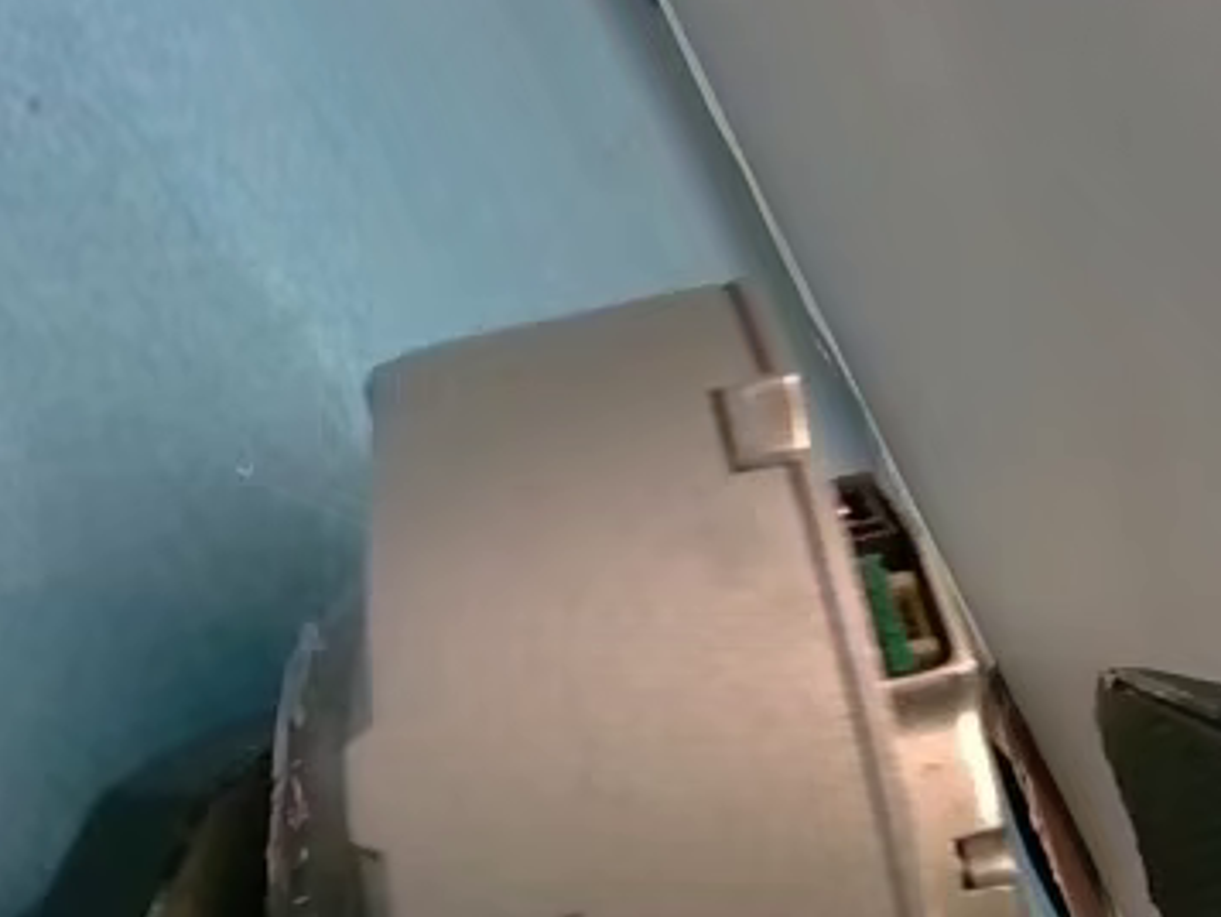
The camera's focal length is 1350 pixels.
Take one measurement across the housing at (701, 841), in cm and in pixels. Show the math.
Actual size ≈ 4.5 cm
Opposite edges: (268, 896), (1005, 804)
Size in pixels = √((1005 - 268)² + (896 - 804)²) = 743 px
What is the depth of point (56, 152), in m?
0.13
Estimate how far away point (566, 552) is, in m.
0.08
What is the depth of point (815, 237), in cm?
53.6
